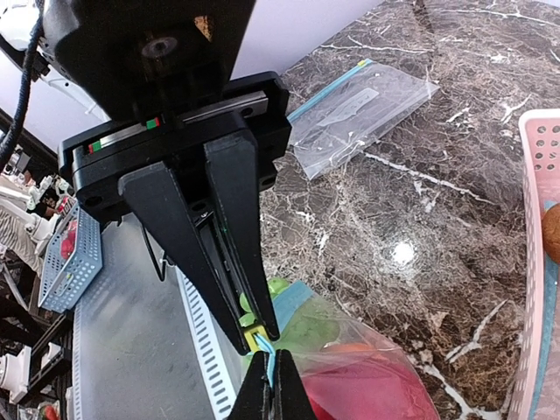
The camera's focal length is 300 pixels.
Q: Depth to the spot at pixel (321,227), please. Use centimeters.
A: 34.6
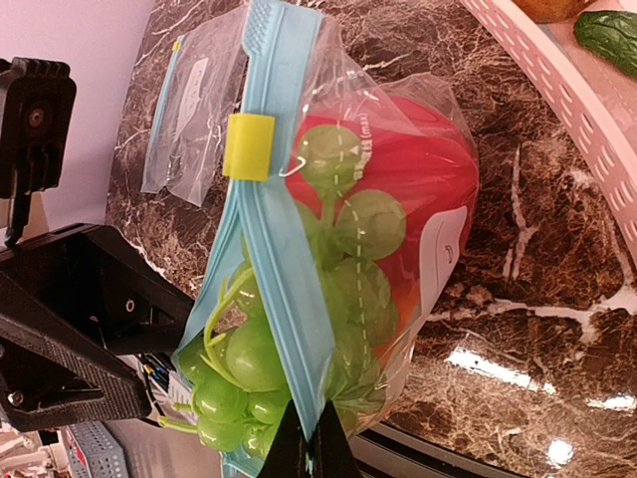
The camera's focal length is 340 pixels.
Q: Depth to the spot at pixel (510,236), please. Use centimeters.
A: 15.9
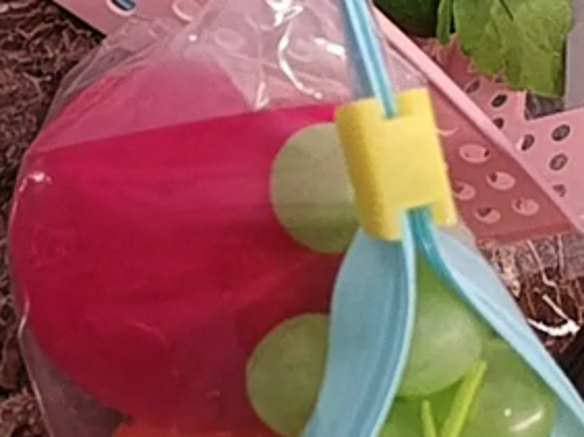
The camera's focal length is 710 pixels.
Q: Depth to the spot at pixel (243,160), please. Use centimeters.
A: 10.9
